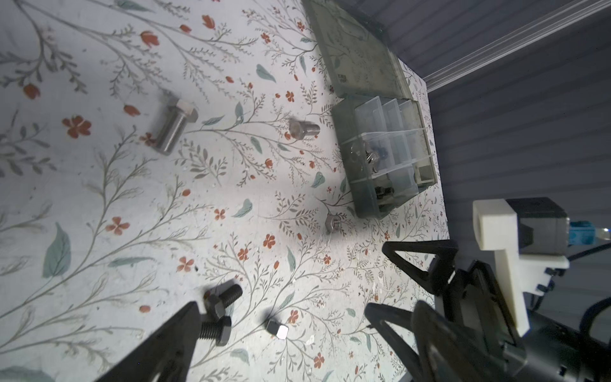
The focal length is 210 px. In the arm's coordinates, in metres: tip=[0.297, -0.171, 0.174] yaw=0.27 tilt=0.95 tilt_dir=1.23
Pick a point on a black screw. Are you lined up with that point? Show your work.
Black screw: pixel (215, 330)
Going straight down, the gripper lands at: (204, 280)
Offset right in the picture ≈ 0.012 m
Offset up in the picture ≈ -0.041 m
Picture right, in the arm's axes = (cos(yaw), sin(yaw)) = (cos(0.27), sin(0.27)) = (0.964, 0.267)
Picture up, in the arm's axes = (-sin(yaw), cos(yaw)) = (-0.267, 0.964)
Move = offset right * picture right + offset up * picture up = 0.012 * (0.964, 0.267) + (-0.041) * (-0.267, 0.964) = (0.023, -0.036) m
New position = tip + move = (0.297, -0.171) + (0.023, -0.036) = (0.320, -0.207) m
Distance to move = sqrt(0.023^2 + (-0.036)^2) = 0.043 m
Lined up (within 0.02 m)? 0.043 >= 0.02, so no
